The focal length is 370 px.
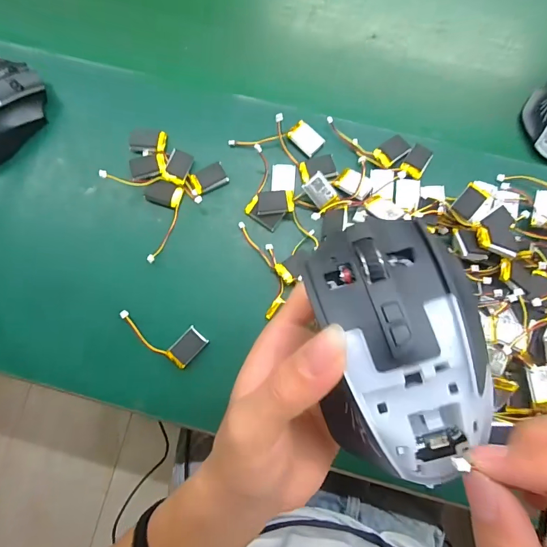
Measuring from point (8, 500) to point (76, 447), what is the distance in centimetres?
22.5

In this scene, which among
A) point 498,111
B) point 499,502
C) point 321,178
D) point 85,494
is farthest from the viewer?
point 85,494

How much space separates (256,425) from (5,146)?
1.173ft

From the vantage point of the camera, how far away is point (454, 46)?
1.224ft

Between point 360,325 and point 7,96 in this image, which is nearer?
point 360,325

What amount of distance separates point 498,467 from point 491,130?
343 mm

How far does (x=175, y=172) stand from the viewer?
0.335 m

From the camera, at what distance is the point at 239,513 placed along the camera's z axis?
0.617ft

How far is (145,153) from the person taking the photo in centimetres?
34.9

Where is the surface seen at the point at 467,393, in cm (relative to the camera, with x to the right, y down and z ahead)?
(7.5, 4.7, 14.5)

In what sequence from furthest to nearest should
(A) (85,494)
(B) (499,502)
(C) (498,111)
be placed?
1. (A) (85,494)
2. (C) (498,111)
3. (B) (499,502)

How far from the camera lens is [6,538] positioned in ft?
3.318

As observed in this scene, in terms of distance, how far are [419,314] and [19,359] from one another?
0.328 m

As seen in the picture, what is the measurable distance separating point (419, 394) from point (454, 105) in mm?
349

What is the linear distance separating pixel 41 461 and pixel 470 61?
1302mm

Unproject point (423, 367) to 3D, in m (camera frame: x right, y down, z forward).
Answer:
(0.057, 0.035, 0.142)

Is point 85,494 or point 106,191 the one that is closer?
point 106,191

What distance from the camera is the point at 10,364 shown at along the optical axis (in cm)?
31.9

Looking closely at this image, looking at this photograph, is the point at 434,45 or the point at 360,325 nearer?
the point at 360,325

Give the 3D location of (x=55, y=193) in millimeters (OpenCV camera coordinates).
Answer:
(-201, -74, 346)

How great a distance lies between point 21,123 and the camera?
13.73 inches

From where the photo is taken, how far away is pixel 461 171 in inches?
15.43

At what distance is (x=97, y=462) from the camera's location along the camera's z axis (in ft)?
3.476
